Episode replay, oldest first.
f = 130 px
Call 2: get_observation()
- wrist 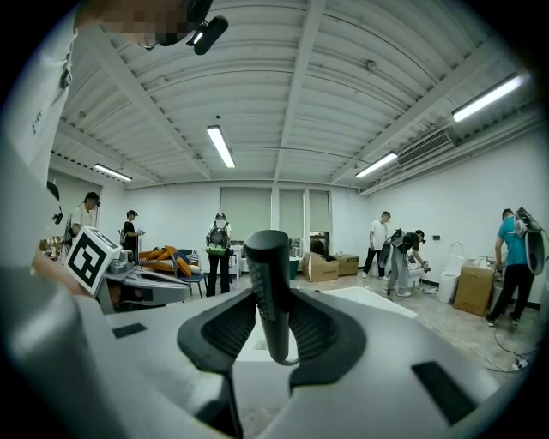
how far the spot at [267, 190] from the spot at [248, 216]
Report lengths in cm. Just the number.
93

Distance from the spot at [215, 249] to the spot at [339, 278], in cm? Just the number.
288

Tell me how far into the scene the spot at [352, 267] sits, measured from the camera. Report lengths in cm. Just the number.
302

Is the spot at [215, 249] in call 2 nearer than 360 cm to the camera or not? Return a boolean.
true

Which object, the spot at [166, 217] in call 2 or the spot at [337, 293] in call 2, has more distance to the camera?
spot at [166, 217] in call 2

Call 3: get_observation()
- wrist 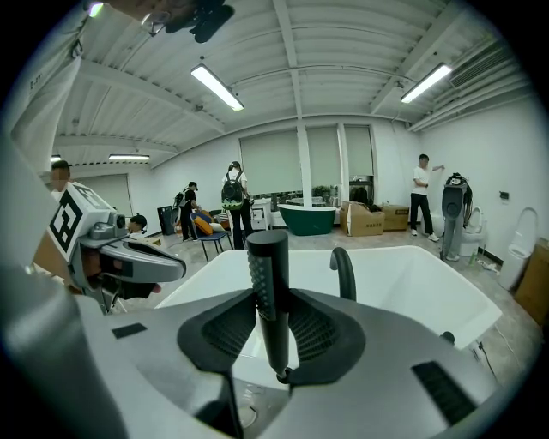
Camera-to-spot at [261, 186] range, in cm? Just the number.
320

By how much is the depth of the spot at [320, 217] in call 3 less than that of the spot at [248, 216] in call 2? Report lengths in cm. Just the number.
110

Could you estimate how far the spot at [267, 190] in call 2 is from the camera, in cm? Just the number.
366

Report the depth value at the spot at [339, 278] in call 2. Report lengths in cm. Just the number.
290

